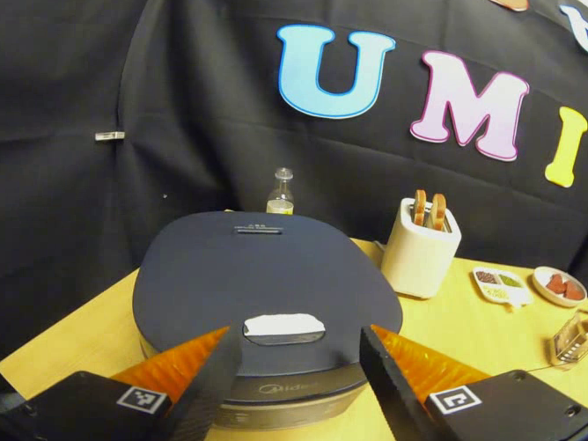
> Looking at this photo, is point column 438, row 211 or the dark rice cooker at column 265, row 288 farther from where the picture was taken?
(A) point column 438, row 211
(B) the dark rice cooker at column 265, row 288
(A)
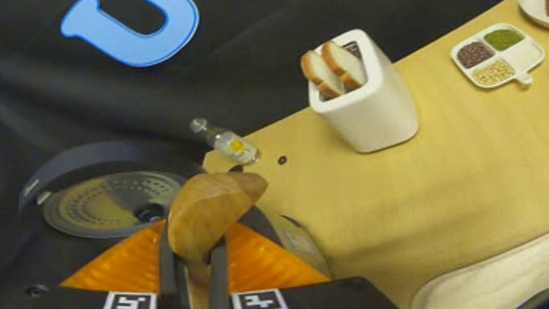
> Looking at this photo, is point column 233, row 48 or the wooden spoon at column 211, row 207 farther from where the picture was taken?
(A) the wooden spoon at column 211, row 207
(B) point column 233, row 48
(B)
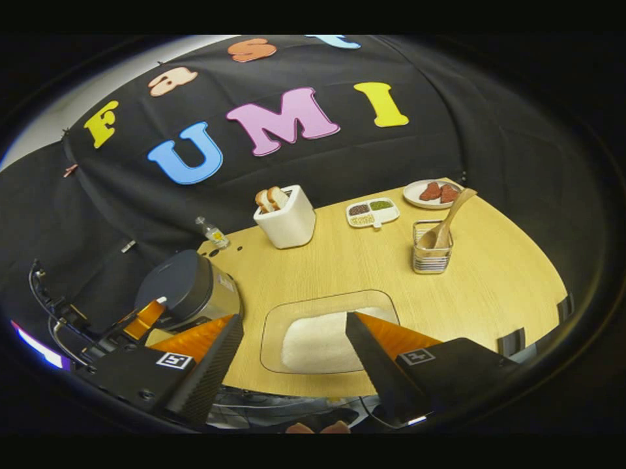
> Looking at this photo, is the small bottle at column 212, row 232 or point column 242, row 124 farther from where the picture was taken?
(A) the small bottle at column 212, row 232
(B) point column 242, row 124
(A)
